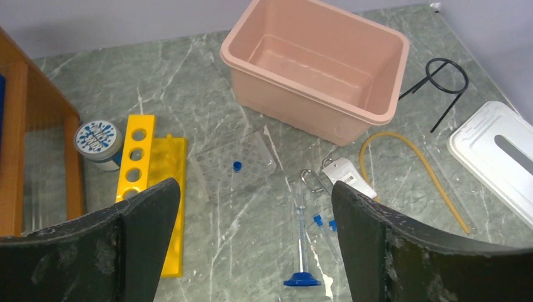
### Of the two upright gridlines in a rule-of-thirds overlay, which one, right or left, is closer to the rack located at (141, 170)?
left

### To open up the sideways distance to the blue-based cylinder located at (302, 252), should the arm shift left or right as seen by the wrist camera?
left

